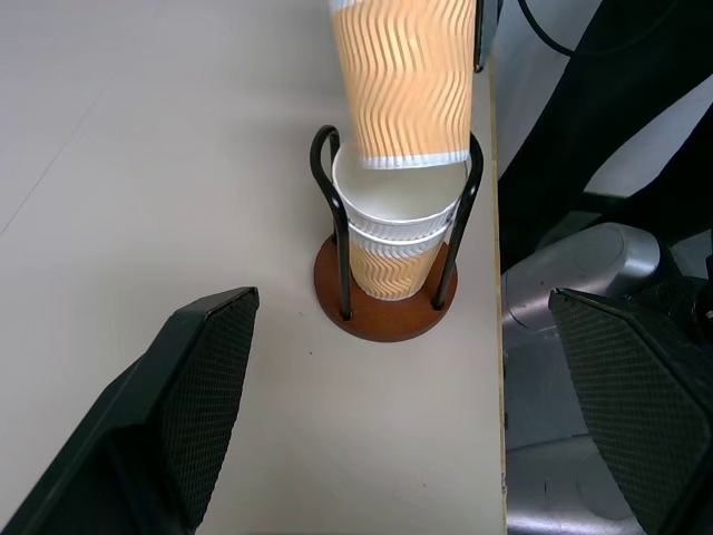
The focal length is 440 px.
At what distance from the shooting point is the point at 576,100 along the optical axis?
664mm

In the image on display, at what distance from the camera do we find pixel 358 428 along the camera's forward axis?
278 mm

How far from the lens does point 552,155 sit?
76.1 cm

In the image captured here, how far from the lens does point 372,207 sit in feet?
0.731

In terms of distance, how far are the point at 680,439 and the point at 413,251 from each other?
18.3 cm

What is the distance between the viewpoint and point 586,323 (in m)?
0.090

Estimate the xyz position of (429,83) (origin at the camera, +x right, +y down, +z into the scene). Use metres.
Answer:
(0.029, -0.073, 0.170)

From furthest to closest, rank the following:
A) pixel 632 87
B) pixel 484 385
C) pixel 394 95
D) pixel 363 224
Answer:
pixel 632 87
pixel 484 385
pixel 363 224
pixel 394 95

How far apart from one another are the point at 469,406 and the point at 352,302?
104 mm

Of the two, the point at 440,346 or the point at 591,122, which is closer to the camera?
the point at 440,346

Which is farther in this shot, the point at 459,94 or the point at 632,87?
the point at 632,87

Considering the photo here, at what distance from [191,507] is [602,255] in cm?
48.9

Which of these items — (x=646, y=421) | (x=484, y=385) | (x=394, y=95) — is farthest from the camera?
(x=484, y=385)

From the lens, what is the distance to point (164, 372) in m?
0.065

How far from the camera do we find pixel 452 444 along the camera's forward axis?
0.274 metres

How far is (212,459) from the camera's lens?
0.252ft

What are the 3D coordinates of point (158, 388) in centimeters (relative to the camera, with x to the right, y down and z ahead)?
(-2.8, 1.7, 6.2)

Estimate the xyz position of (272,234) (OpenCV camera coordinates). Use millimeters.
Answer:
(-67, -28, 352)

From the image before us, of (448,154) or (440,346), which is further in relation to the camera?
(440,346)

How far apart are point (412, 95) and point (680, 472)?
149mm

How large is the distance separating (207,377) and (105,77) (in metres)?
0.502

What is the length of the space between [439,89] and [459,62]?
0.52 inches

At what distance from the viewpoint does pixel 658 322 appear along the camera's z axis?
0.076m
